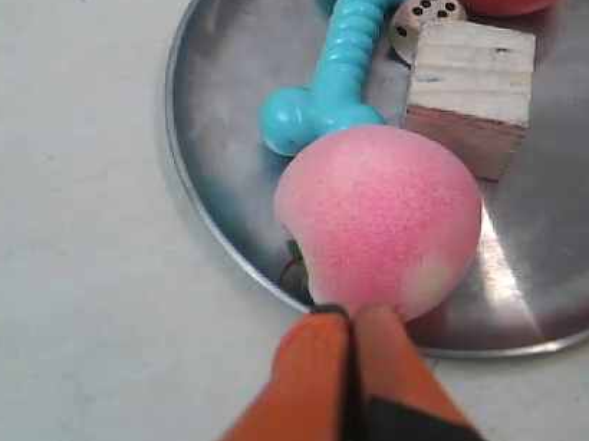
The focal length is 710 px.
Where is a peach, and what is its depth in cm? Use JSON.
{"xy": [379, 204], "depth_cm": 24.1}
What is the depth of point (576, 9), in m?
0.383
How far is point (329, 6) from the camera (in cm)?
38.0
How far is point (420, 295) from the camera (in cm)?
25.0
